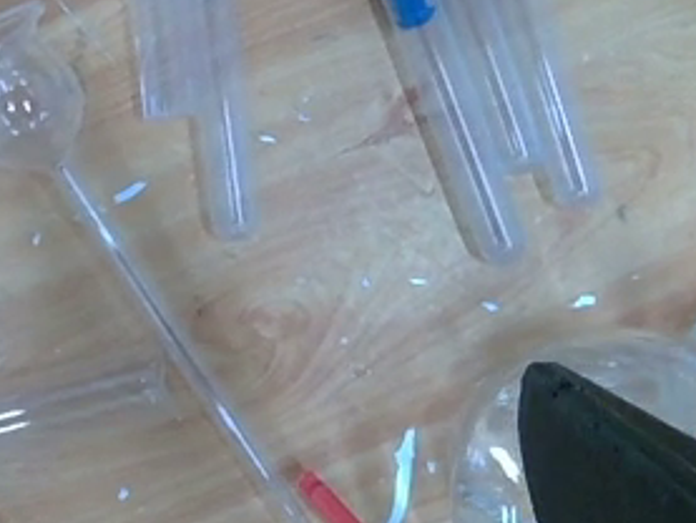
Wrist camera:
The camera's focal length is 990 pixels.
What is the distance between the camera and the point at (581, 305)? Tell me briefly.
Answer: That's 27.4 cm.
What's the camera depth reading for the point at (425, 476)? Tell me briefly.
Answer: Close to 26.8 cm.
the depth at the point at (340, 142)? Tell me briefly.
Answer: The camera is 25.9 cm from the point at (340, 142).
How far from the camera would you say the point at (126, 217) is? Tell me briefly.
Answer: I'd estimate 24.9 cm.
